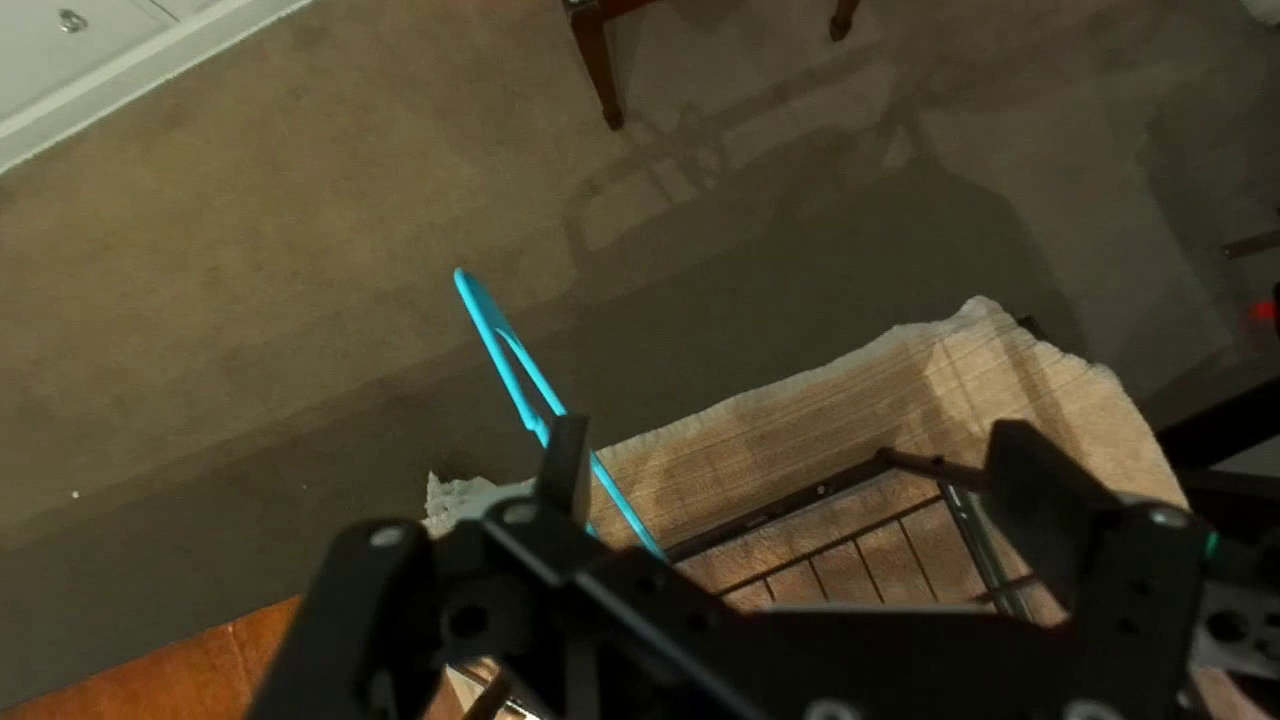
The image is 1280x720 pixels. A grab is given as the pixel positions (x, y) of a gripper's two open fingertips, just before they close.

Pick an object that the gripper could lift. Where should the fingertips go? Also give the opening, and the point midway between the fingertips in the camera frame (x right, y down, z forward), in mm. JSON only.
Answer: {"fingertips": [[913, 482], [967, 499]], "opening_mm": 32, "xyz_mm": [175, 76, 436]}

